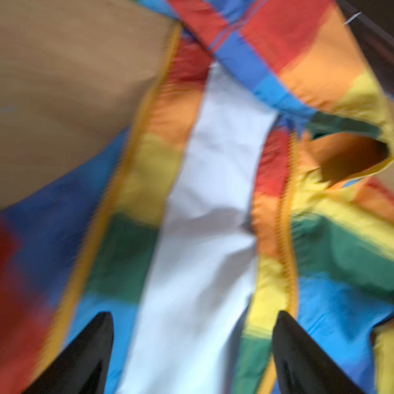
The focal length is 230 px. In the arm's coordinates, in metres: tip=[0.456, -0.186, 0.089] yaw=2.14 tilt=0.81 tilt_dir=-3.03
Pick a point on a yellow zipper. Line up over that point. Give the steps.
Yellow zipper: at (286, 215)
Spot straight below the gripper: (151, 302)
Error right in the image ≈ 0.123 m
Error up in the image ≈ 0.060 m
Image right, in the arm's axes = (cos(yaw), sin(yaw)) = (cos(2.14), sin(2.14)) = (-0.539, 0.842)
Image up, in the arm's axes = (-sin(yaw), cos(yaw)) = (-0.842, -0.539)
Move = error right × image right + error up × image up = 0.123 × (-0.539, 0.842) + 0.060 × (-0.842, -0.539) = (-0.117, 0.071) m
New position = tip + move = (0.456, -0.186) + (-0.117, 0.071) = (0.339, -0.115) m
Distance to move = √((-0.117)² + 0.071²) = 0.137 m
Lined up before the move (within 0.02 m)? 0.137 ≥ 0.02, so no
